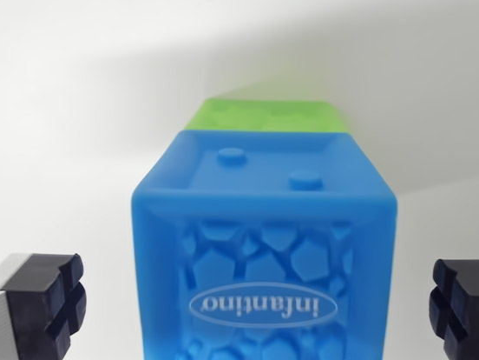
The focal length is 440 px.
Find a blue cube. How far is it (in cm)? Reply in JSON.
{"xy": [265, 230], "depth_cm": 9.1}
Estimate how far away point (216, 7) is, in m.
0.180
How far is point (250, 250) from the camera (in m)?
0.092
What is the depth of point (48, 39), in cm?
18.4
